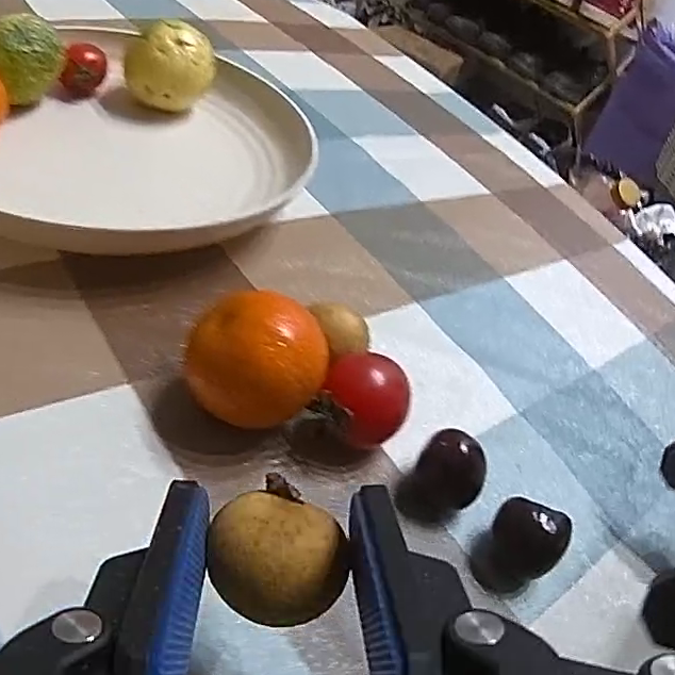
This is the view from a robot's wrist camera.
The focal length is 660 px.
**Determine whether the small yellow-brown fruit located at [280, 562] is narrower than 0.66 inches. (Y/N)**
N

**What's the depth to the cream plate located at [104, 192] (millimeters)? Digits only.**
270

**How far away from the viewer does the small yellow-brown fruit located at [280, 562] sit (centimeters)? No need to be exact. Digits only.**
11

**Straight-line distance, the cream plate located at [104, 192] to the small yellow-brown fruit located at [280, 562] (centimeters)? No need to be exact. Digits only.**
20

